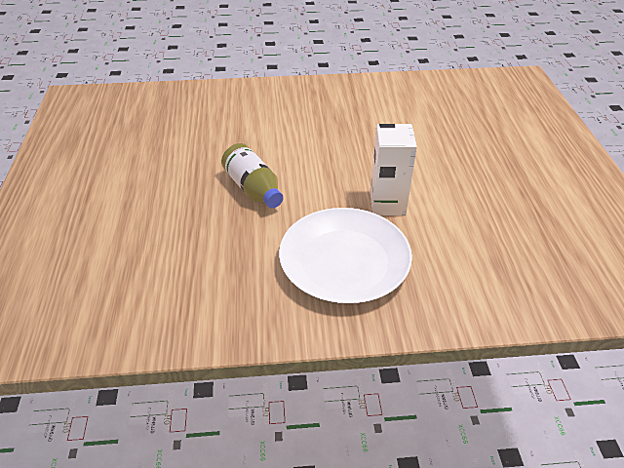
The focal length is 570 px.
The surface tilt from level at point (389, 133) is 0°.
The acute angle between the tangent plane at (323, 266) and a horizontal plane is 0°.
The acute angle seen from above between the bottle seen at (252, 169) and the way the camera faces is 33°.
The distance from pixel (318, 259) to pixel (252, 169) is 19.6 centimeters.
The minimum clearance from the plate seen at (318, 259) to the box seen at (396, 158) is 2.0 centimeters.
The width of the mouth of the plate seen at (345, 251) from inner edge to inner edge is 19.0 centimeters.
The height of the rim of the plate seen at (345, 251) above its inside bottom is 1.9 centimeters.
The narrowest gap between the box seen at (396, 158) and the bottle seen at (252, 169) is 14.6 centimeters.
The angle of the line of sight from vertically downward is 46°.
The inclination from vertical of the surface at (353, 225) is 63°.
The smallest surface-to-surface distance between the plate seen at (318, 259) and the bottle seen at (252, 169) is 5.4 centimeters.
